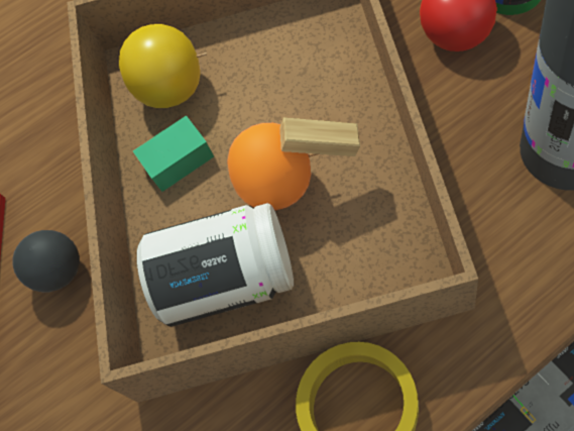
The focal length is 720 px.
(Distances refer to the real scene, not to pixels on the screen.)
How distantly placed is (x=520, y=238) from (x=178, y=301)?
0.300 meters

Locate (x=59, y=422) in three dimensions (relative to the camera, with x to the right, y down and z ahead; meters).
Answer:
(-0.195, 0.178, 0.640)

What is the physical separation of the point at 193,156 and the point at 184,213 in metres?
0.055

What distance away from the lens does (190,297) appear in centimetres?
59.0

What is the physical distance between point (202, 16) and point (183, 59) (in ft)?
0.370

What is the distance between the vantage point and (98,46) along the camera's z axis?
78.8 cm

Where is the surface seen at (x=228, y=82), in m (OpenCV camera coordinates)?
(-0.061, -0.139, 0.759)

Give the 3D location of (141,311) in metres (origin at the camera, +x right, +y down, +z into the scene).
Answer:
(-0.131, 0.087, 0.666)

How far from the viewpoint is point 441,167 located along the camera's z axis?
0.673 metres

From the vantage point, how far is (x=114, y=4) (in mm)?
755

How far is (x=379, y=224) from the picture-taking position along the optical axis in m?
0.657

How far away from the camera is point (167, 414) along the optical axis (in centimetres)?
62.3

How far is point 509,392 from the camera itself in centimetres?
57.6

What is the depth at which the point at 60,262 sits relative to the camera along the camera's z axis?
656 millimetres

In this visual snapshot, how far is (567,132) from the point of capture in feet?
1.834
